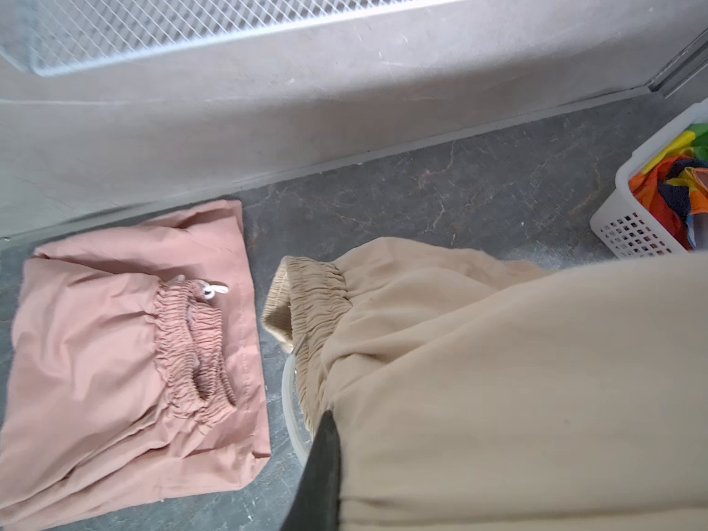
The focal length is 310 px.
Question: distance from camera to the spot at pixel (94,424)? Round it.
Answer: 34 cm

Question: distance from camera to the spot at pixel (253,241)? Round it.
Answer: 44 cm

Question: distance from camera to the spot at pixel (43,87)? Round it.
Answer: 28 cm

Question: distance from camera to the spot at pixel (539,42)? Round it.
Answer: 41 cm

